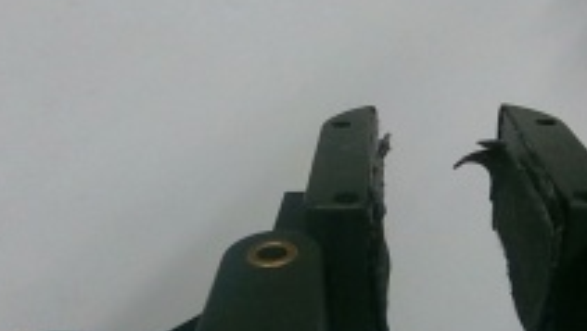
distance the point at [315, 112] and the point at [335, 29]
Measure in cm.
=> 3.9 cm
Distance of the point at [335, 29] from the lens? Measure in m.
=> 0.238 m
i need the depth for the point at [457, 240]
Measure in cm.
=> 19.9 cm
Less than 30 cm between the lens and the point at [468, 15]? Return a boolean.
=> true
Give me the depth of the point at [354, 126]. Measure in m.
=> 0.107 m
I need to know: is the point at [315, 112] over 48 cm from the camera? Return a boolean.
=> false
